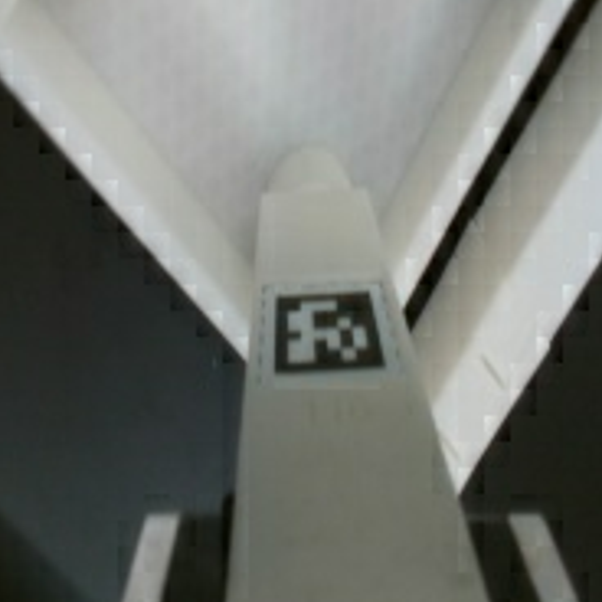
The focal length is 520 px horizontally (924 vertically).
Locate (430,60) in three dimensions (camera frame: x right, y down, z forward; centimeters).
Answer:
(4.4, -4.6, 17.4)

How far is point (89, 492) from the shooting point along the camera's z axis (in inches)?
8.36

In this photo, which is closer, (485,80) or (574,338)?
(485,80)

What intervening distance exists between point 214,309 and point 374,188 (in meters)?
0.063

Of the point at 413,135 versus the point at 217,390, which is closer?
the point at 413,135

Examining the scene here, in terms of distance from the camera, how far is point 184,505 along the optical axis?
21.6cm

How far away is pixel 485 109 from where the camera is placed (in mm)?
157

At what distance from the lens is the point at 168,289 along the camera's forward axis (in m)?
0.193

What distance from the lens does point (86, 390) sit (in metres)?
0.201

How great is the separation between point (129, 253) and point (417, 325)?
11.0 cm

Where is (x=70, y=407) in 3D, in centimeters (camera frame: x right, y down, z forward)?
(-8.9, 2.3, 20.3)

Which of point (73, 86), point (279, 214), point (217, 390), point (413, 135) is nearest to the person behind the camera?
point (279, 214)

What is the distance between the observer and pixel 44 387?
200 millimetres

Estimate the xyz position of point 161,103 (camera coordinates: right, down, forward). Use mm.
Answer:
(-47, -38, 174)

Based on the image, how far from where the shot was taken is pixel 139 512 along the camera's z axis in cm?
21.6

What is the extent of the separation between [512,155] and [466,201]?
18 millimetres

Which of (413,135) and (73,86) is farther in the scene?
(413,135)

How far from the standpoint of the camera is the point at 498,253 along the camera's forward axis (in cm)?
17.6

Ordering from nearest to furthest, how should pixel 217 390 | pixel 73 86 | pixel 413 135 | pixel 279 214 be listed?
pixel 279 214
pixel 73 86
pixel 413 135
pixel 217 390

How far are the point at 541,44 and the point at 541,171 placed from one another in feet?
0.088

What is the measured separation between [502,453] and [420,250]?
0.275ft

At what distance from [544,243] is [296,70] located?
87mm

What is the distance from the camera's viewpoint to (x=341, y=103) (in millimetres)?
177
